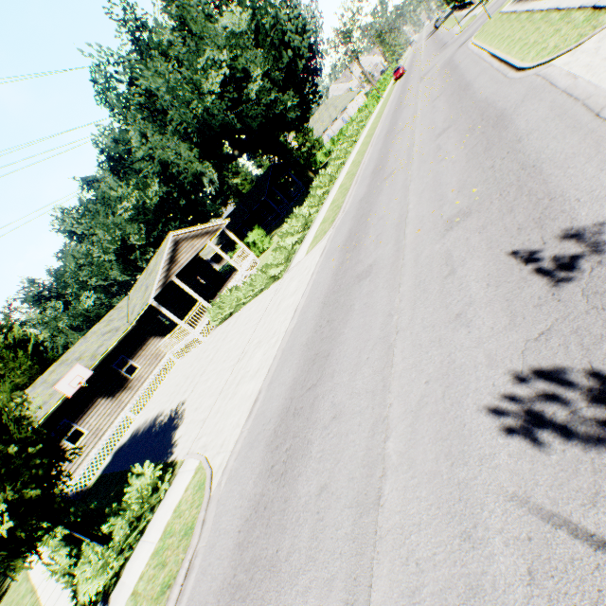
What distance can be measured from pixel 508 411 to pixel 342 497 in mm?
2570

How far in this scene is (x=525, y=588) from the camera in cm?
252

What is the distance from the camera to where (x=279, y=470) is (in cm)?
588

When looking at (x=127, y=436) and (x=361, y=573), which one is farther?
(x=127, y=436)

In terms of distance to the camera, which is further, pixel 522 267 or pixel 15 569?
pixel 15 569

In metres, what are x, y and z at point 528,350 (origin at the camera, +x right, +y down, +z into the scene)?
(2.85, 0.60, 3.82)

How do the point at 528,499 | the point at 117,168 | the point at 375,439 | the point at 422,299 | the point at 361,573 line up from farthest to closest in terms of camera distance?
the point at 117,168 → the point at 422,299 → the point at 375,439 → the point at 361,573 → the point at 528,499

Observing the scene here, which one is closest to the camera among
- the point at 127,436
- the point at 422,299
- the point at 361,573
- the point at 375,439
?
the point at 361,573

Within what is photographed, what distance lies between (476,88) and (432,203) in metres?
9.01

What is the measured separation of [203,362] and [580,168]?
17.3 metres

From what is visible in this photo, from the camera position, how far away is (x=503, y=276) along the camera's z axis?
4.95 m

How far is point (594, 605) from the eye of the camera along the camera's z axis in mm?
2211

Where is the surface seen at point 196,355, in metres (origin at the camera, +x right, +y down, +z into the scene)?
(-7.23, 3.57, 20.56)

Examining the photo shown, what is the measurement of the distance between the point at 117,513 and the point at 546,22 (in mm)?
22870

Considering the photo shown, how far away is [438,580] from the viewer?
9.75ft

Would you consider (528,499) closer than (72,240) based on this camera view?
Yes

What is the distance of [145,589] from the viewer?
21.0 ft

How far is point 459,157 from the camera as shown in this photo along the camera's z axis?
31.6ft

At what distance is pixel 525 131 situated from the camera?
7641 millimetres

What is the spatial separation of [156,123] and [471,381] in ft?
109

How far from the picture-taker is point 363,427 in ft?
16.5

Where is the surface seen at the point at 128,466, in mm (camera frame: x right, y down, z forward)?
(-8347, 7804, 14477)

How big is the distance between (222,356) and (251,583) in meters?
11.2
